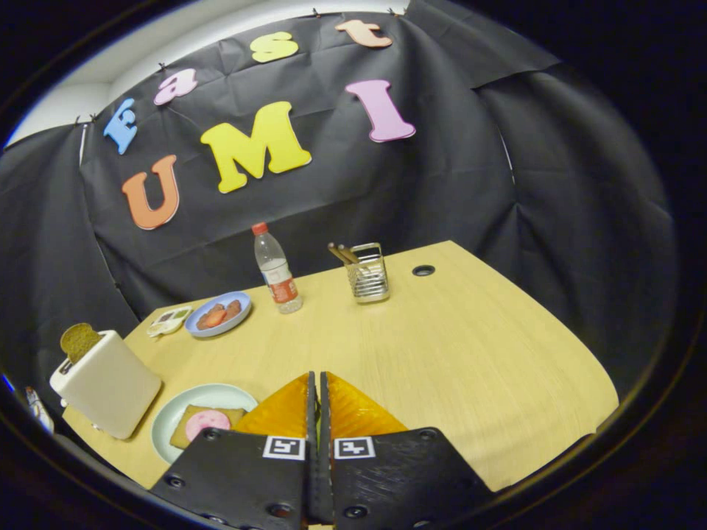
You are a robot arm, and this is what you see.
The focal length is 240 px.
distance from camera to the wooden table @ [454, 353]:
303 millimetres
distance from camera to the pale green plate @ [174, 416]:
211 millimetres
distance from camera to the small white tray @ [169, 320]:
575 millimetres
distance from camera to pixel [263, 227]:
472 millimetres
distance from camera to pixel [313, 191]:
770 millimetres
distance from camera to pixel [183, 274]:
803 millimetres
